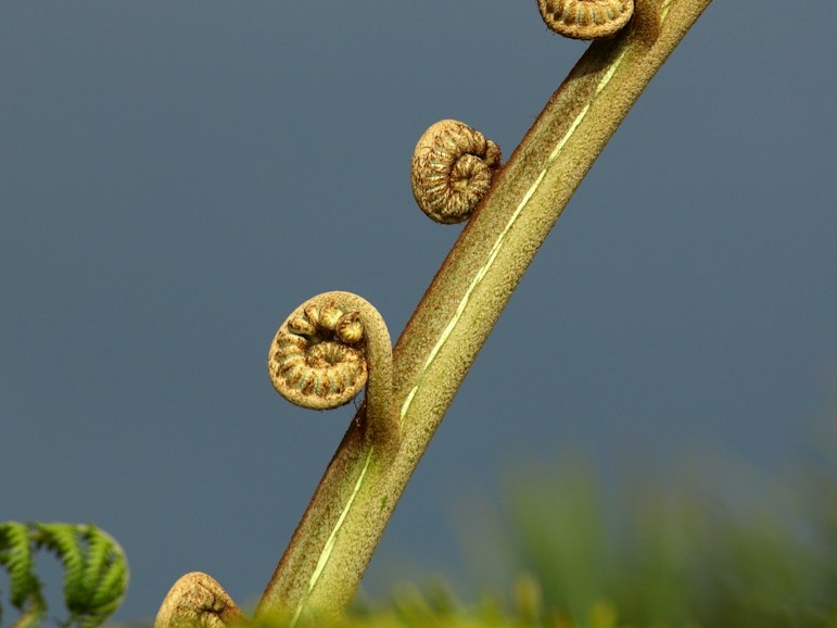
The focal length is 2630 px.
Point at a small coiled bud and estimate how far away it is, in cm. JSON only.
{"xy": [338, 360], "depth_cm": 59.7}
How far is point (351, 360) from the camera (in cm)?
59.5
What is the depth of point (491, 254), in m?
0.610
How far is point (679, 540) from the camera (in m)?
0.541
